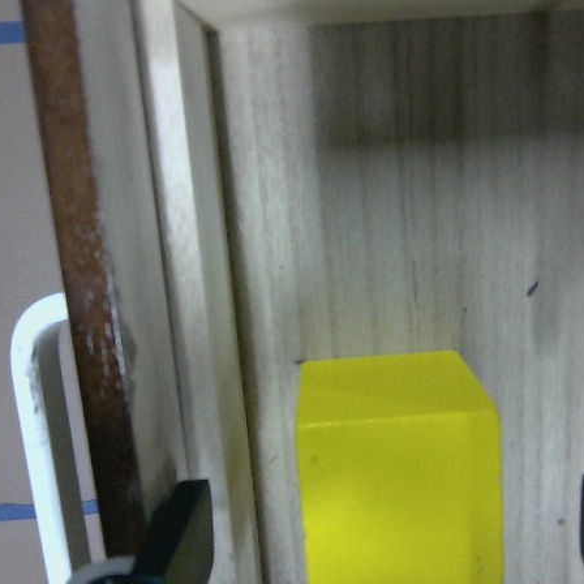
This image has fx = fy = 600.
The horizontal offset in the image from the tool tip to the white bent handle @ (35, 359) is 92 millimeters to the left.
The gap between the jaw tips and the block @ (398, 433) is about 24 millimeters.
